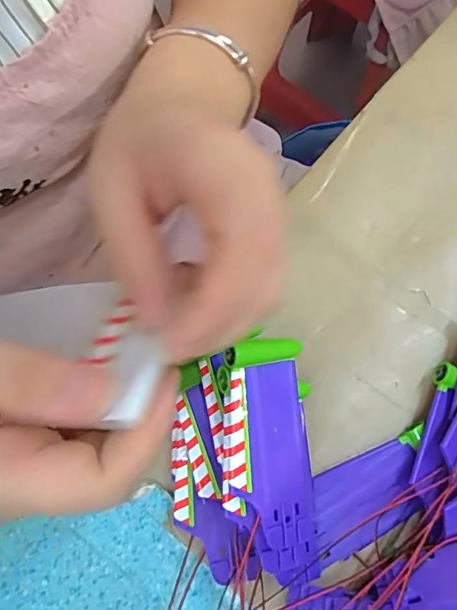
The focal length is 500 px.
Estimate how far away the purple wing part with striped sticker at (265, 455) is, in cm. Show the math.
Edges: (257, 337), (275, 548)
Real size ≈ 9.4 cm
Apparent size = √((275 - 257)² + (548 - 337)²) = 212 px
Distance = focal length · real size / apparent size = 500 · 9.4 / 212 = 22.2 cm
